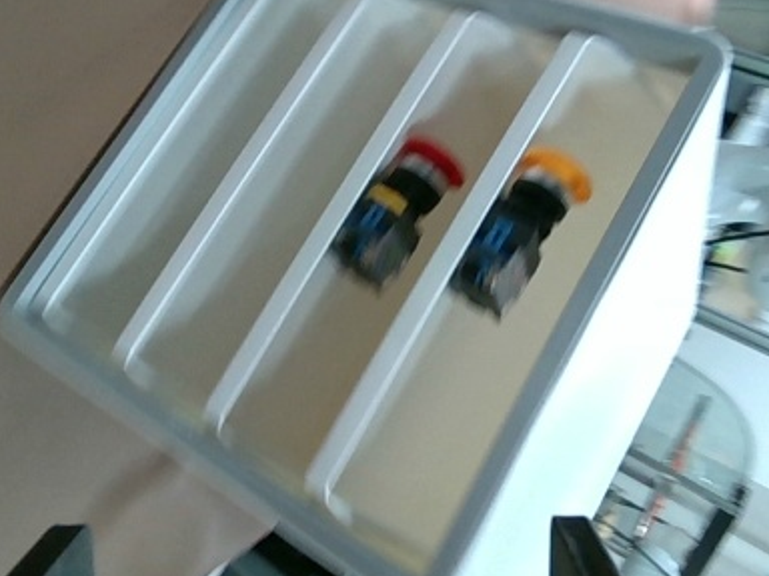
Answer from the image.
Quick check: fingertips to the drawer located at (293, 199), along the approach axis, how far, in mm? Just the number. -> 262
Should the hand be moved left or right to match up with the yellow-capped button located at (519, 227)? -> right
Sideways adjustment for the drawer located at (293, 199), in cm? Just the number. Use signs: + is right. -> -3.4
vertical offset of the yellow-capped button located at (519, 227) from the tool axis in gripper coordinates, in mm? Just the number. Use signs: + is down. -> -54
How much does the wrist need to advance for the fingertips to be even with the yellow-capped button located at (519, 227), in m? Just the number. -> 0.193
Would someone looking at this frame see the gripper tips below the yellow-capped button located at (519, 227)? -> yes
